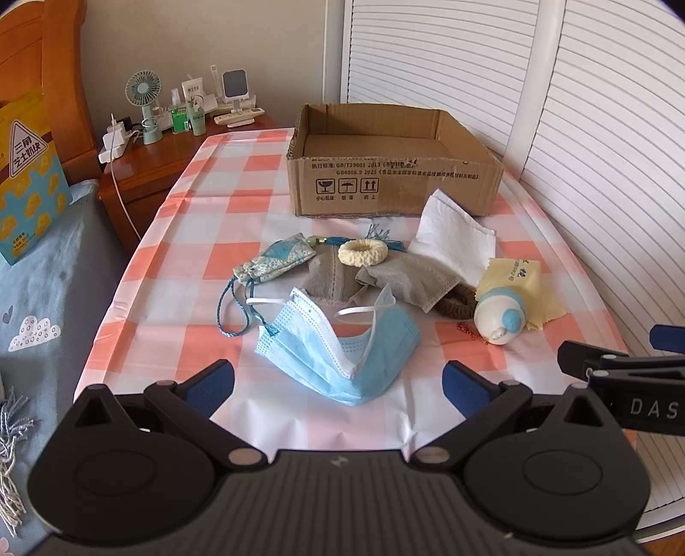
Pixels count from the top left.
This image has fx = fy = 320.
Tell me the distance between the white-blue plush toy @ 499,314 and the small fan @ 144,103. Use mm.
around 915 mm
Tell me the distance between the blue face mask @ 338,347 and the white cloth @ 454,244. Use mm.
around 192 mm
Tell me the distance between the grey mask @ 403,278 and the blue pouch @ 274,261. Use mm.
around 116 mm
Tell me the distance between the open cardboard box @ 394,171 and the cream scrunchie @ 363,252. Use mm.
around 116 mm
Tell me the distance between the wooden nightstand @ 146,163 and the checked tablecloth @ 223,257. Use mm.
around 517 mm
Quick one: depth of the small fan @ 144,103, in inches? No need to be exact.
around 25 in
